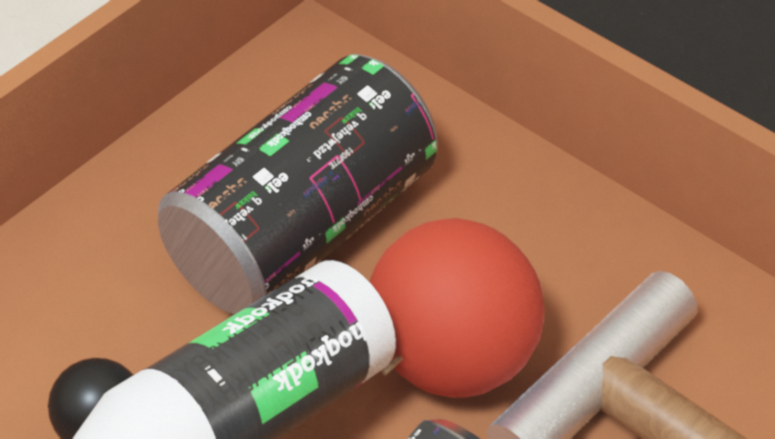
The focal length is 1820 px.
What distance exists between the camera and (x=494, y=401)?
0.783 m

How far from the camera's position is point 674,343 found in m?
0.802

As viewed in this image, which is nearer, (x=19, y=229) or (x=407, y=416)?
(x=407, y=416)

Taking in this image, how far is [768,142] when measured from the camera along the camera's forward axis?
0.783 m

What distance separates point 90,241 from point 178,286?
5.1 centimetres

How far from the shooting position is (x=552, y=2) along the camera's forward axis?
3.942ft

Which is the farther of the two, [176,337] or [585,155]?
[585,155]

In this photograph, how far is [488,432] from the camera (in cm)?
75.6

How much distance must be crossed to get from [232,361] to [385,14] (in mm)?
282

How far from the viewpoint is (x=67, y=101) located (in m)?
0.845

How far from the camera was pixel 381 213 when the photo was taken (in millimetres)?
855

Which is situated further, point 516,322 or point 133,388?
point 516,322

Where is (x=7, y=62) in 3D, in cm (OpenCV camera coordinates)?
(-38.1, -15.7, 182.6)

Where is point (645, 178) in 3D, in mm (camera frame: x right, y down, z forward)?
(120, -19, 849)

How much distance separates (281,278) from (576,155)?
0.568 feet

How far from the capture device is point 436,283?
73.4 cm

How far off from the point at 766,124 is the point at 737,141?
38.6 centimetres
